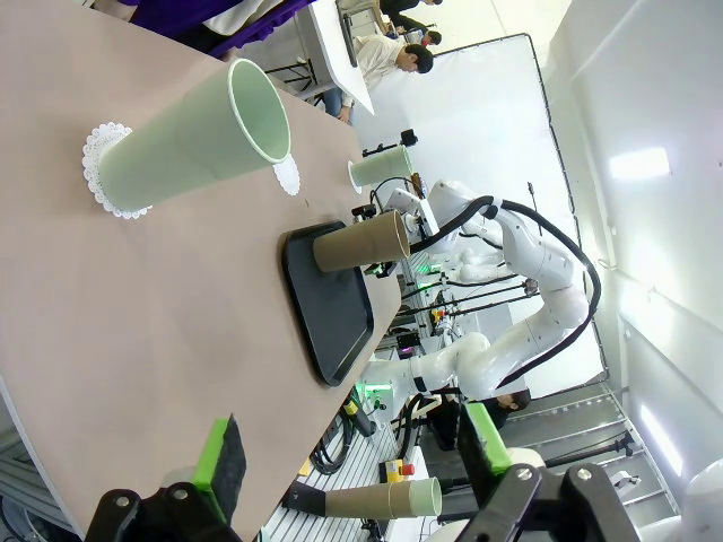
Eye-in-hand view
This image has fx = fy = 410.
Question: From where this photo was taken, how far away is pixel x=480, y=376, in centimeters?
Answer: It's about 101.4 centimeters away.

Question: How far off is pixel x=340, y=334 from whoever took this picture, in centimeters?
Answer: About 79.4 centimeters from the camera.

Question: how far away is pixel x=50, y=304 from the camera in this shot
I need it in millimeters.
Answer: Close to 236 millimeters.

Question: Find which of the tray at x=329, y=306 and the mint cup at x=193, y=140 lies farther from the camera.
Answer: The tray, I'd say.

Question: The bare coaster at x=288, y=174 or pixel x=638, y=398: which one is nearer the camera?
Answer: It's the bare coaster at x=288, y=174.

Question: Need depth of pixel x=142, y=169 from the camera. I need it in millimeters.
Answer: Roughly 285 millimeters from the viewpoint.

